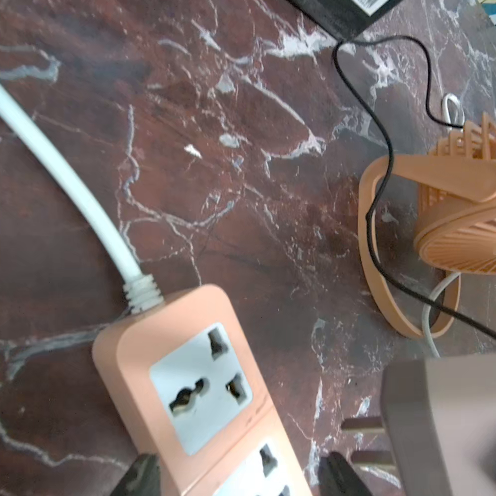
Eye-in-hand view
How far away from the fingertips is the beige adapter plug?
0.064 metres
If I want the fingers aimed exactly at the salmon power strip, how do I shift them without going forward?
0.034 metres to the left, 0.020 metres up
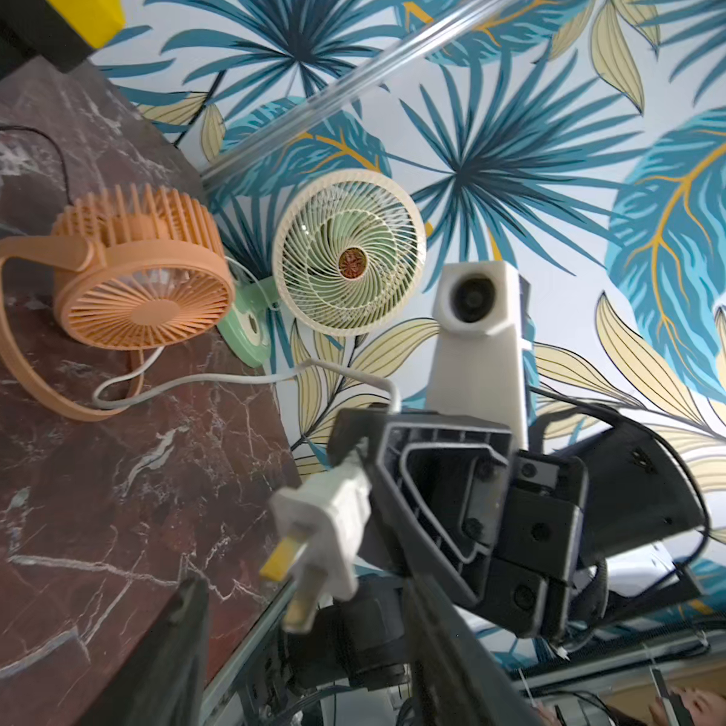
How far away from the fingertips is the orange mini fan seen at (140, 277)?
0.237 metres
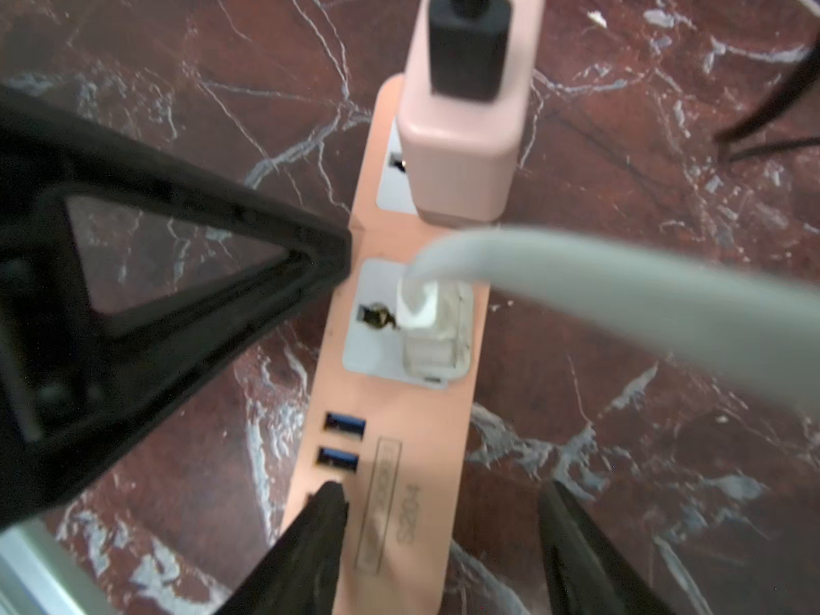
How far away from the fingertips is the salmon-orange power strip seen at (409, 426)?
0.021 metres
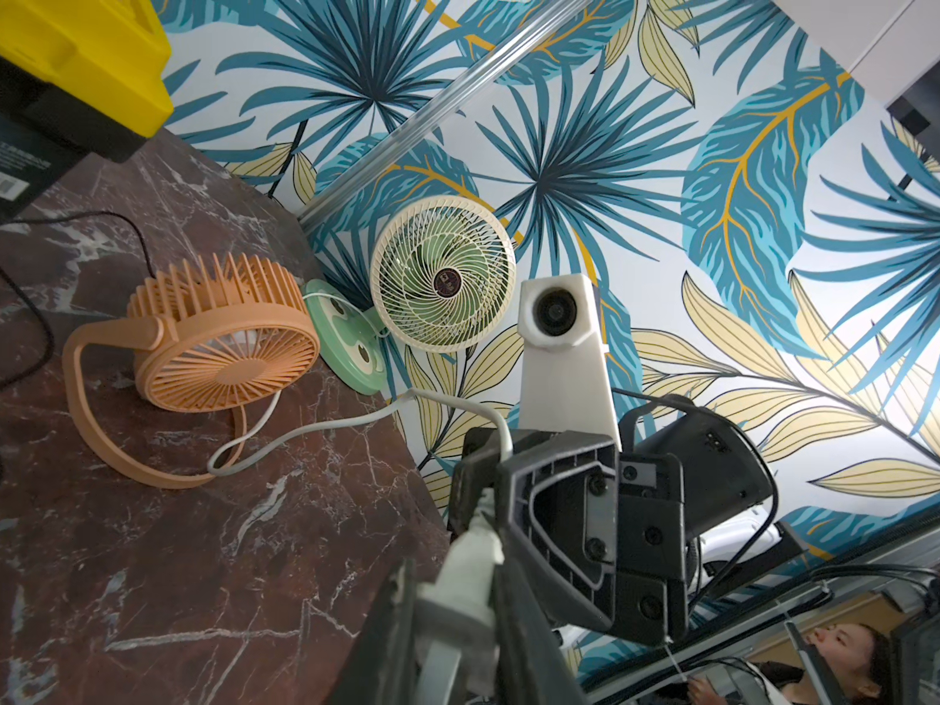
How far away from the fingertips is the white plug seen at (469, 567)?
0.009 metres
